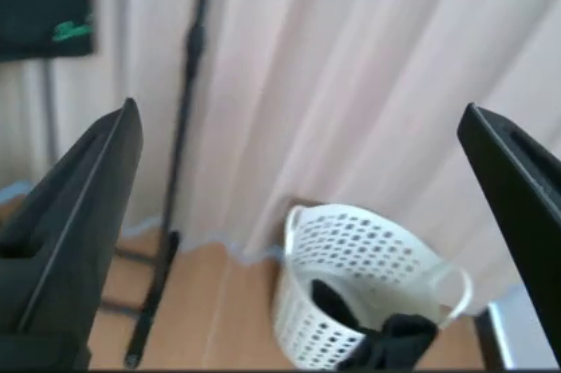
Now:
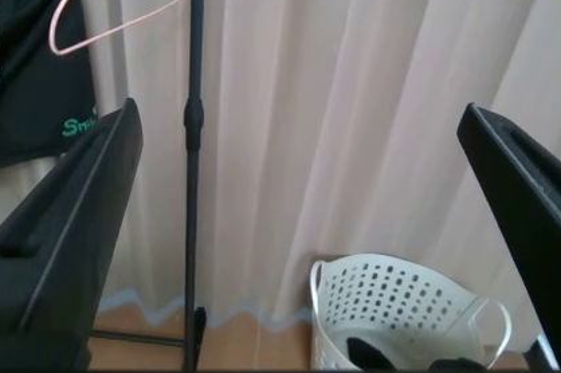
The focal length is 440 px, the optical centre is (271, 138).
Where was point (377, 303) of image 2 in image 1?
[346, 252]
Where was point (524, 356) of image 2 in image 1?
[473, 319]
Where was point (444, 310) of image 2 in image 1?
[409, 268]
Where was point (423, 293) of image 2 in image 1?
[392, 249]
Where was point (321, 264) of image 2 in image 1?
[299, 209]
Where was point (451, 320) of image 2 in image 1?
[414, 277]
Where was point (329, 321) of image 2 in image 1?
[298, 261]
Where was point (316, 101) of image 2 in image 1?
[324, 45]
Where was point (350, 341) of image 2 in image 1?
[315, 283]
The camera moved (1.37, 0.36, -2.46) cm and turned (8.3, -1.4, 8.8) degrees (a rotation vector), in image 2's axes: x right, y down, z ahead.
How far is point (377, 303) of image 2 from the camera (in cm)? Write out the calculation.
In image 1: (346, 252)
Lens distortion: small
Corrected for the turn = (346, 252) rotated by (-8.3, 1.4, -8.8) degrees = (384, 309)
Parallax in x = 384 - 377 = 7 px, too small to triangulate
Estimated depth: about 127.7 cm
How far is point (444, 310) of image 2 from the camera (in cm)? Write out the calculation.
In image 1: (409, 268)
Lens distortion: small
Corrected for the turn = (409, 268) rotated by (-8.3, 1.4, -8.8) degrees = (453, 317)
Parallax in x = 453 - 444 = 9 px, too small to triangulate
Estimated depth: about 116.3 cm
